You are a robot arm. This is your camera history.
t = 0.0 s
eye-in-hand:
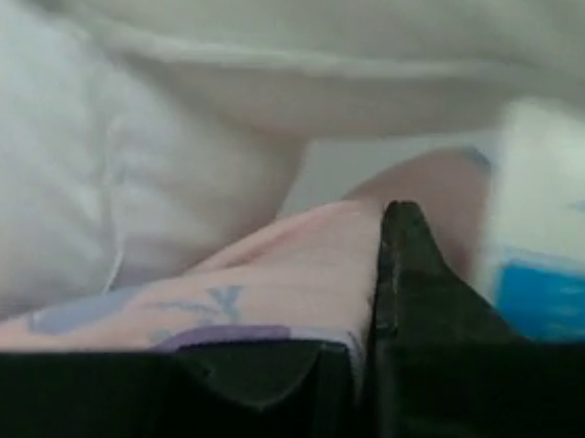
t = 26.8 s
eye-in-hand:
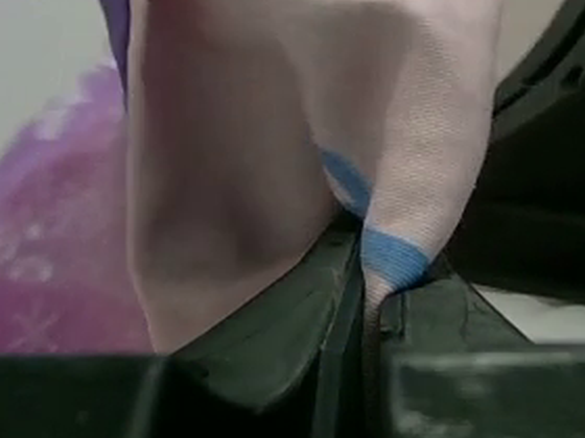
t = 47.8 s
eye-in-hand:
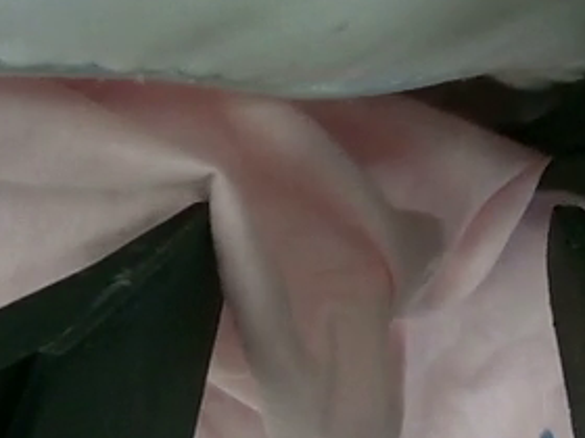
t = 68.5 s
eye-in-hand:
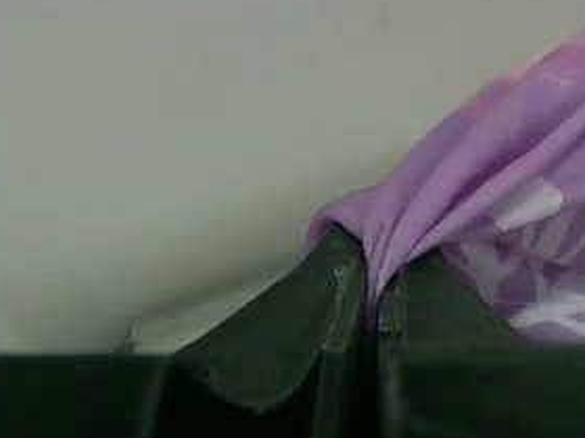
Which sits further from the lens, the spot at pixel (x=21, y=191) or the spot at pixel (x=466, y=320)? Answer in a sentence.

Out of the spot at pixel (x=466, y=320) and the spot at pixel (x=21, y=191), the one further from the camera is the spot at pixel (x=21, y=191).

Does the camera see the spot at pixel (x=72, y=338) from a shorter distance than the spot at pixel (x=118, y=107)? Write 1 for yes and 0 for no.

0

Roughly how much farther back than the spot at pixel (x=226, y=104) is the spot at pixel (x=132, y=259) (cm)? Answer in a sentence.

With the spot at pixel (x=226, y=104) set to zero depth, the spot at pixel (x=132, y=259) sits at 11.3 centimetres.

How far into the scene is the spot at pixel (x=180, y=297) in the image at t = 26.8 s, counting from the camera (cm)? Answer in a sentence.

Along the camera's viewing axis, the spot at pixel (x=180, y=297) in the image at t = 26.8 s is 17.0 centimetres out.

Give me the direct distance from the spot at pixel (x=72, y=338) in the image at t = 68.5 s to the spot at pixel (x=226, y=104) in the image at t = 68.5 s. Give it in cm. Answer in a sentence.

The segment joining the spot at pixel (x=72, y=338) in the image at t = 68.5 s and the spot at pixel (x=226, y=104) in the image at t = 68.5 s has a length of 30.1 centimetres.

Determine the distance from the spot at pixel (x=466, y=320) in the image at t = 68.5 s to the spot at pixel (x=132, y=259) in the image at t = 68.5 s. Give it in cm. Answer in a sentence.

A string stretched from the spot at pixel (x=466, y=320) in the image at t = 68.5 s to the spot at pixel (x=132, y=259) in the image at t = 68.5 s would measure 65.2 centimetres.

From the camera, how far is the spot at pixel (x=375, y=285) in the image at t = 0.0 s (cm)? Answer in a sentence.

The estimated depth of the spot at pixel (x=375, y=285) in the image at t = 0.0 s from the camera is 10.4 centimetres.

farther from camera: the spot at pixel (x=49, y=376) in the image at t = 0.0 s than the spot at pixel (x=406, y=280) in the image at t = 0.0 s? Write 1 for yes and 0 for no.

0

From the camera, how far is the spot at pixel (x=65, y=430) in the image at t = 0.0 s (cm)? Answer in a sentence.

The spot at pixel (x=65, y=430) in the image at t = 0.0 s lies at roughly 3.5 centimetres from the camera.

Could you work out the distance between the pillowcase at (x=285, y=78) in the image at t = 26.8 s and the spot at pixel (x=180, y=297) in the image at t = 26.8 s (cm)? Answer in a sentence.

The straight-line distance between the pillowcase at (x=285, y=78) in the image at t = 26.8 s and the spot at pixel (x=180, y=297) in the image at t = 26.8 s is 5.2 centimetres.

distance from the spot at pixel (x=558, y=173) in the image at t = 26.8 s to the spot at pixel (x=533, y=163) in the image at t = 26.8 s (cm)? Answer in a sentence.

The Euclidean distance from the spot at pixel (x=558, y=173) in the image at t = 26.8 s to the spot at pixel (x=533, y=163) in the image at t = 26.8 s measures 0.7 centimetres.

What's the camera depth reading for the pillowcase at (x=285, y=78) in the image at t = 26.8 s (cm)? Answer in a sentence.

The z-distance from the camera to the pillowcase at (x=285, y=78) in the image at t = 26.8 s is 14.4 centimetres.

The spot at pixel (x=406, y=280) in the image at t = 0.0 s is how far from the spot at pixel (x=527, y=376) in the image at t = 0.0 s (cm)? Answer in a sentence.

The direct distance between the spot at pixel (x=527, y=376) in the image at t = 0.0 s and the spot at pixel (x=406, y=280) in the image at t = 0.0 s works out to 7.0 centimetres.

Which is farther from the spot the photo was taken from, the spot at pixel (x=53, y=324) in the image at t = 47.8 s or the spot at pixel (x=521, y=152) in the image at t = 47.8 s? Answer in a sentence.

Between the spot at pixel (x=53, y=324) in the image at t = 47.8 s and the spot at pixel (x=521, y=152) in the image at t = 47.8 s, the more distant from the lens is the spot at pixel (x=521, y=152) in the image at t = 47.8 s.

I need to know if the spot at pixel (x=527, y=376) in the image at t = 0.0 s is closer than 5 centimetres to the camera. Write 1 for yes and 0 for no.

1

